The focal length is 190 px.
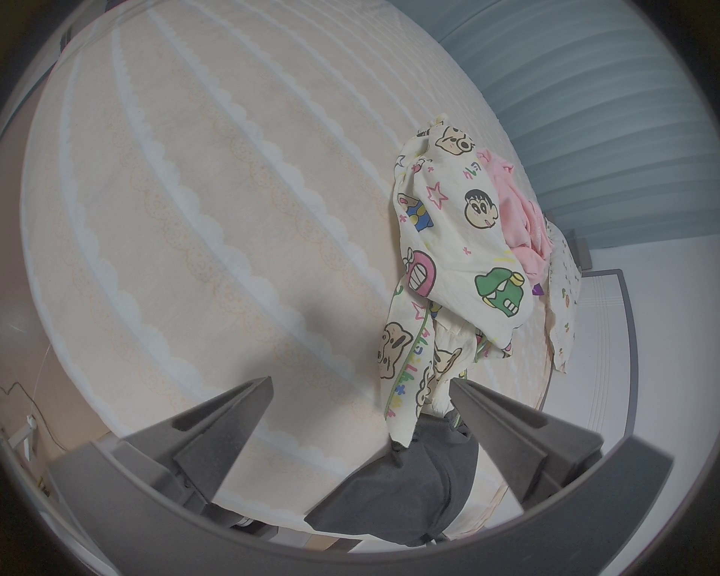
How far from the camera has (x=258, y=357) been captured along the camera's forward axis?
0.398ft

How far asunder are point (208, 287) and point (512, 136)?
1587 mm

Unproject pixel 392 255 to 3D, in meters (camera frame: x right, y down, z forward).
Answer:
(0.033, -0.032, 0.188)

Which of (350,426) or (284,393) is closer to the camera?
(284,393)

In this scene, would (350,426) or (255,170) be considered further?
(350,426)

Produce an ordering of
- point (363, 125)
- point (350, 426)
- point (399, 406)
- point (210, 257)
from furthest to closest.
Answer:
point (363, 125), point (350, 426), point (399, 406), point (210, 257)

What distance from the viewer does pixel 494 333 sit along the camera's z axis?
0.424 feet

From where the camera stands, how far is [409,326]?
162 millimetres

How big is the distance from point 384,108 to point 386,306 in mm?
260

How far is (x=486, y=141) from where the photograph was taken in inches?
15.73

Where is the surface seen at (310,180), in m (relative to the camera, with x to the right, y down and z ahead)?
(-0.041, -0.090, 0.149)

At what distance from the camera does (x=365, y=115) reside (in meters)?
0.184

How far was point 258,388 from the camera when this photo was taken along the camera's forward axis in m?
0.078

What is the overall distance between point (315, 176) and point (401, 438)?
22.0 centimetres

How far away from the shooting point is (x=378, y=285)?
178 mm

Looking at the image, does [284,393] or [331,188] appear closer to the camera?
[284,393]

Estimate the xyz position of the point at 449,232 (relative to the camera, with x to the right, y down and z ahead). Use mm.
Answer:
(77, -47, 151)

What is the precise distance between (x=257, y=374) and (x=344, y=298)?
87 millimetres

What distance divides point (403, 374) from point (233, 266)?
147 mm

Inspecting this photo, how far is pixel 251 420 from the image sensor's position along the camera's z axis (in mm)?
70

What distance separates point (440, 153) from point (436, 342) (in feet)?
0.601

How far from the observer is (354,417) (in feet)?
0.507

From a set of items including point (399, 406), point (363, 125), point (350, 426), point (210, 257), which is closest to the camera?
point (210, 257)
